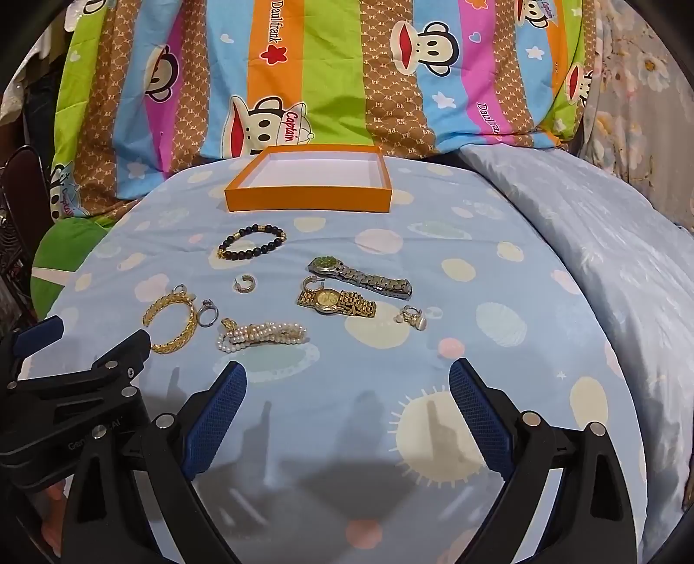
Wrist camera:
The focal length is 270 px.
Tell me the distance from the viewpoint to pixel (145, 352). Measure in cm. 12.6 cm
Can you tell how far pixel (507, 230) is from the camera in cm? 30.6 cm
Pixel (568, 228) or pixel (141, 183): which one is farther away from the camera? Pixel (141, 183)
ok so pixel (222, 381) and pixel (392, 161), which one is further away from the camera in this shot Pixel (392, 161)
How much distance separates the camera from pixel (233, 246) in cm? 26.6 cm
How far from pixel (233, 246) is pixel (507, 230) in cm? 33.7 cm
